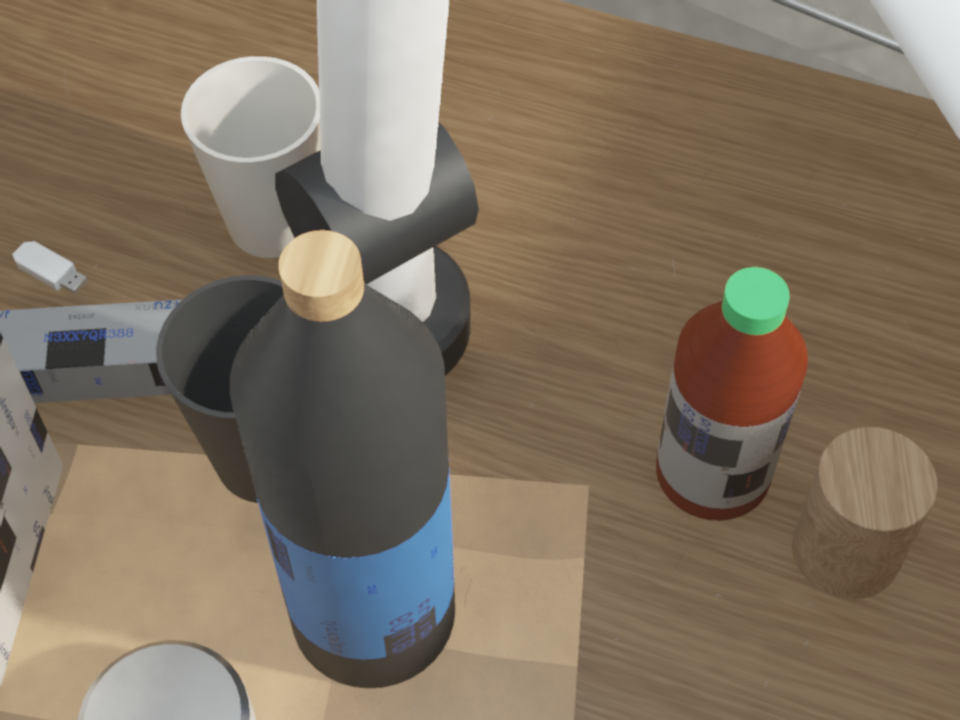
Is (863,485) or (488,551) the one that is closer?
(863,485)

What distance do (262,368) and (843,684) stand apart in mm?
378

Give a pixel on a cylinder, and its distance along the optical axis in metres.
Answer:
[863, 512], 0.771 metres

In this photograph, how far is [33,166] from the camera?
1.002 meters

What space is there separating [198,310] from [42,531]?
0.517 ft

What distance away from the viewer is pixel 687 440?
807 mm

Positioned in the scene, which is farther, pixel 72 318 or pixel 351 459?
pixel 72 318

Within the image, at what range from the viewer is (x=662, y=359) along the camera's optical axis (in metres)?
0.919

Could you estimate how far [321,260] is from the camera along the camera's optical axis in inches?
22.48

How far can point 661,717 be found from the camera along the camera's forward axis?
0.799 metres

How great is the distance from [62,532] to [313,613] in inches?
7.56

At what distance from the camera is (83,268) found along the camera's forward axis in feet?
3.140

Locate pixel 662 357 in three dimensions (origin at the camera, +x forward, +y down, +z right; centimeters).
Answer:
(91.9, -0.1, 10.8)

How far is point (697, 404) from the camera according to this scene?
77.5 cm

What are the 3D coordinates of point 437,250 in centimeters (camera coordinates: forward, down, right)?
(91.9, -6.5, -2.5)

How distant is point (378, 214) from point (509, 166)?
9.03 inches

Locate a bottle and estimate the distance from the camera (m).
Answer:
[350, 466], 0.612 m

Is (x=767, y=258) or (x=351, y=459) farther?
(x=767, y=258)

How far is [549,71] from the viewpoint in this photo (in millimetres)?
1044
